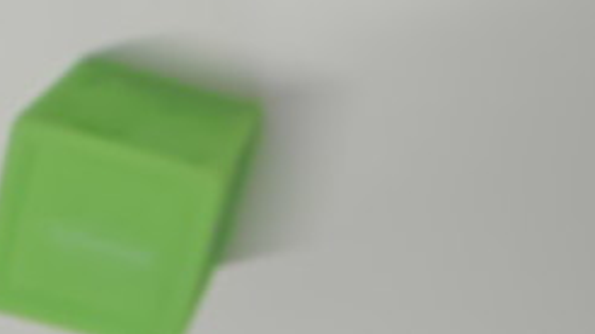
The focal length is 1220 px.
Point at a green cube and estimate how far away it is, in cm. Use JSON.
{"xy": [124, 168], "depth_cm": 30.7}
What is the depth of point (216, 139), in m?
0.329
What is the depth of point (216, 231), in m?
0.327
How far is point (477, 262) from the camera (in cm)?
36.9
